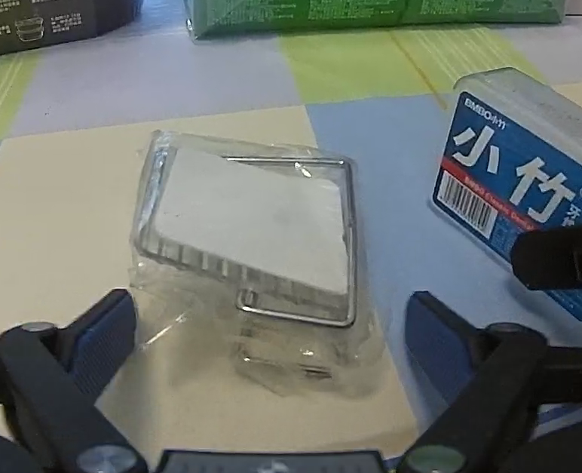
Does the surface at (x=558, y=373) appear deeper in the image than the surface at (x=275, y=312)?
A: Yes
B: No
B: No
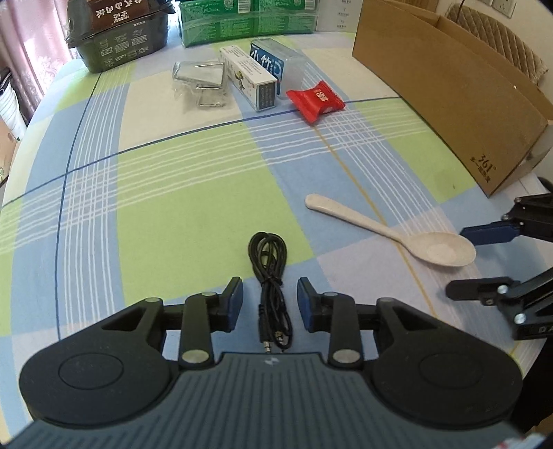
Does the surface at (x=344, y=351) appear deeper in the image than the surface at (x=109, y=96)?
A: No
B: Yes
A: No
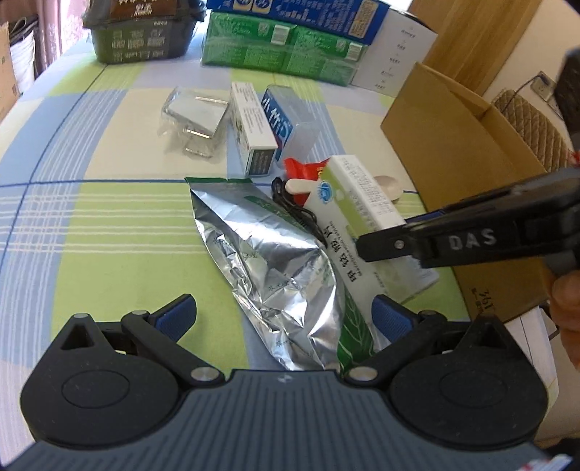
Does the surface at (x=150, y=358) appear deeper in the image than the surface at (x=314, y=276)?
A: Yes
B: No
B: No
